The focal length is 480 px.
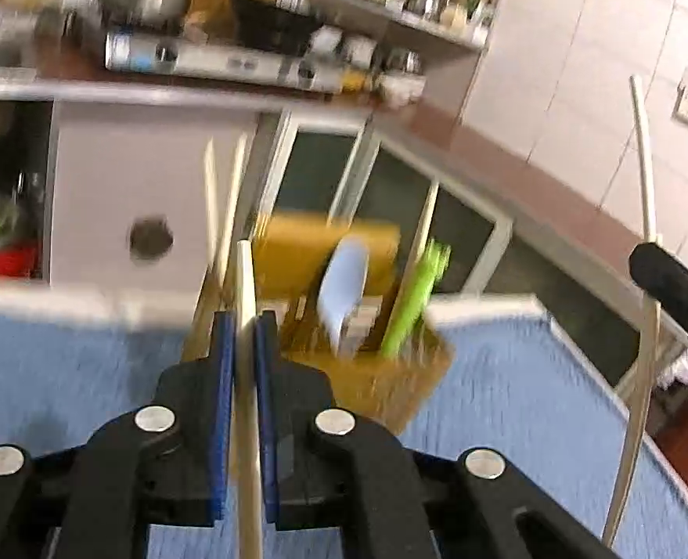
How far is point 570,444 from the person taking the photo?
479 mm

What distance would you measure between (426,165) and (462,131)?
1.568ft

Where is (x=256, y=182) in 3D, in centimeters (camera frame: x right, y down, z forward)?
(-24.3, -27.2, 131.5)

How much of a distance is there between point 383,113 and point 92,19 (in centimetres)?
89.4

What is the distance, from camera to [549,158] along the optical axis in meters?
1.594

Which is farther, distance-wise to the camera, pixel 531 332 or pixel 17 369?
pixel 531 332

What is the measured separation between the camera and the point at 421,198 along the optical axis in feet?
4.421

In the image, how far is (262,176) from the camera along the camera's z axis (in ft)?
4.255

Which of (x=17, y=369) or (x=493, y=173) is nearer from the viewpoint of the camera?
(x=17, y=369)

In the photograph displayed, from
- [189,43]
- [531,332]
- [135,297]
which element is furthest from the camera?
[189,43]

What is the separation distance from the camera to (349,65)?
5.331ft

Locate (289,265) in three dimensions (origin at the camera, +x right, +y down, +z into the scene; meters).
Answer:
(-0.034, -0.009, 0.301)

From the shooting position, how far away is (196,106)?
1.063m

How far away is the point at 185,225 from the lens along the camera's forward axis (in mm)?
1297

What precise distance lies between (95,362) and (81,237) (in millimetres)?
884

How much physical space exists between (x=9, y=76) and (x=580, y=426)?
1.108m

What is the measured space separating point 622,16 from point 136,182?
1626 mm

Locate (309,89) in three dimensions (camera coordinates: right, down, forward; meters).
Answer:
(-0.085, -0.525, 1.273)

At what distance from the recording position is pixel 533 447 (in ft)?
1.498

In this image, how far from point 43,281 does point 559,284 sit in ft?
4.192

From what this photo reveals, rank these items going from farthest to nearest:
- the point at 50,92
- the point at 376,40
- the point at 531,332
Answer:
the point at 376,40 > the point at 50,92 > the point at 531,332

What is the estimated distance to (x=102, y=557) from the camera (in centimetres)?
5.0

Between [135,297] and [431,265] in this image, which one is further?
[135,297]
